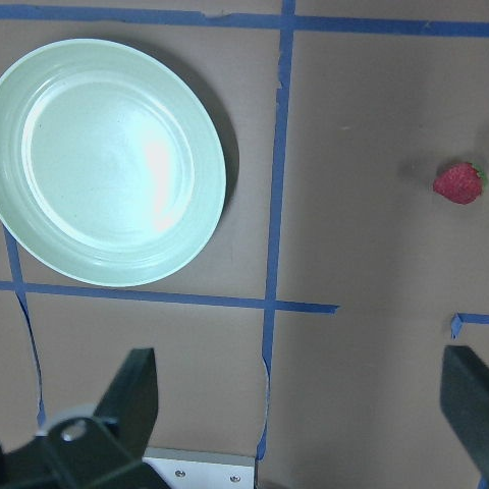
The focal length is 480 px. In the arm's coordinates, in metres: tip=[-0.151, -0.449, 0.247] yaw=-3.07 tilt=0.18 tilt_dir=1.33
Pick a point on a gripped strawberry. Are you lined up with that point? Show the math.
Gripped strawberry: pixel (460, 183)
Where the gripper would land: (300, 180)
Offset right in the image ~ 0.119 m
Offset up in the image ~ 0.005 m
Image right, in the arm's axes = (cos(yaw), sin(yaw)) = (cos(-3.07), sin(-3.07)) = (-0.997, -0.072)
Image up, in the arm's axes = (-sin(yaw), cos(yaw)) = (0.072, -0.997)
Move = offset right * image right + offset up * image up = 0.119 * (-0.997, -0.072) + 0.005 * (0.072, -0.997) = (-0.118, -0.014) m
Target = tip + move = (-0.151, -0.449) + (-0.118, -0.014) = (-0.269, -0.463) m
Distance to move = sqrt((-0.118)**2 + (-0.014)**2) = 0.119 m
Lined up (within 0.02 m)? 0.119 >= 0.02, so no
